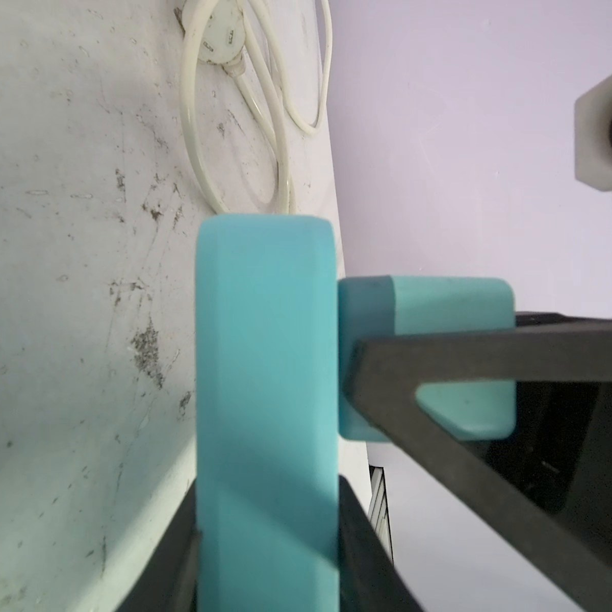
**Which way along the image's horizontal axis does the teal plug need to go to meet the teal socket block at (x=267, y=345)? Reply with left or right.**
left

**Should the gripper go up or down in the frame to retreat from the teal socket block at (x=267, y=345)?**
down

